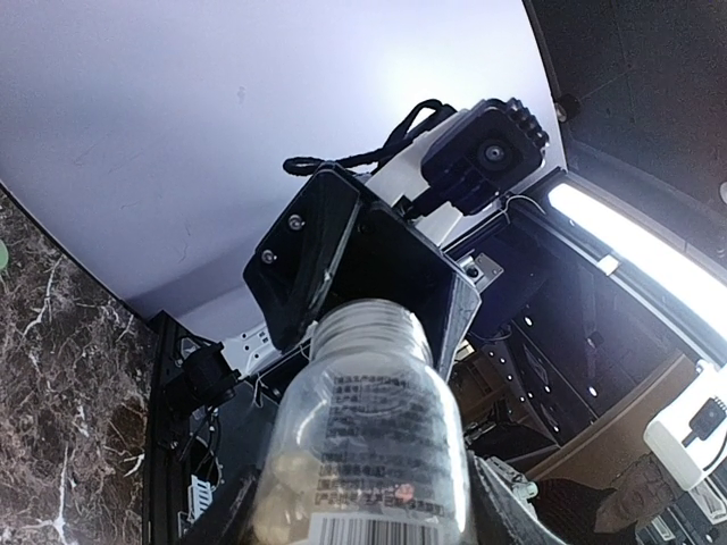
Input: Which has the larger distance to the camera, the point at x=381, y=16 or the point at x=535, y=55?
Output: It's the point at x=535, y=55.
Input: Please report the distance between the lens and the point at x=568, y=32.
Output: 90.2 inches or so.
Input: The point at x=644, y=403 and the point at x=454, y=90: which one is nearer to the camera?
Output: The point at x=454, y=90.
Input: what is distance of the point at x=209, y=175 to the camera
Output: 24.5 inches from the camera.
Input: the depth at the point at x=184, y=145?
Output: That's 22.8 inches.
